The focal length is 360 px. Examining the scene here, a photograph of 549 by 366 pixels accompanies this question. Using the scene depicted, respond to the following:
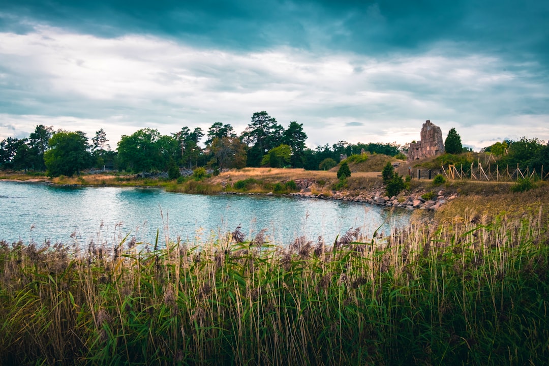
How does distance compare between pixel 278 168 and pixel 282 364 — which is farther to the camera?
pixel 278 168

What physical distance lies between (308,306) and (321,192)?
39.8 m

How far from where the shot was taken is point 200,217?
23.9 m

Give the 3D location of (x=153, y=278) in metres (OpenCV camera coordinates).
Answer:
(-1.65, 1.31, 4.89)

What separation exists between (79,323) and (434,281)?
4662 mm

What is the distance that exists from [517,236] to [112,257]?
747cm

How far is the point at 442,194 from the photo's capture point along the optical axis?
31.5 m

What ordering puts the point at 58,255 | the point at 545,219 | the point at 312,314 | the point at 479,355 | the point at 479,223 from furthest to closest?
the point at 545,219, the point at 479,223, the point at 58,255, the point at 312,314, the point at 479,355

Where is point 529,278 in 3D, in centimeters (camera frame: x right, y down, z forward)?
(345, 129, 482)

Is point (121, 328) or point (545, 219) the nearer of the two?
point (121, 328)

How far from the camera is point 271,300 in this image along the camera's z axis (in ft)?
14.2

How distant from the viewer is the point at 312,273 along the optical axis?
4887 mm

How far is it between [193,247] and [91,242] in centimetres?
185

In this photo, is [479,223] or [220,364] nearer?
[220,364]

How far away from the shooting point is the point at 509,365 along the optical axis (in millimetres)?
3617

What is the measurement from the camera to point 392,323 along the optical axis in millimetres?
4387

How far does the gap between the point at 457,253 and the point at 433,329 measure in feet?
5.56

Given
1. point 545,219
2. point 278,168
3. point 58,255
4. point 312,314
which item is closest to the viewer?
point 312,314

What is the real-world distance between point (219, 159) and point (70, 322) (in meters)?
63.8

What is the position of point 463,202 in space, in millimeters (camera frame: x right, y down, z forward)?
(12058, 1217, 22781)

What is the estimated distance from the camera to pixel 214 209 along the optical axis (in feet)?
95.4

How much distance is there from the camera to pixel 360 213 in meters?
27.4

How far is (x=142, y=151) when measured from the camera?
76812 millimetres
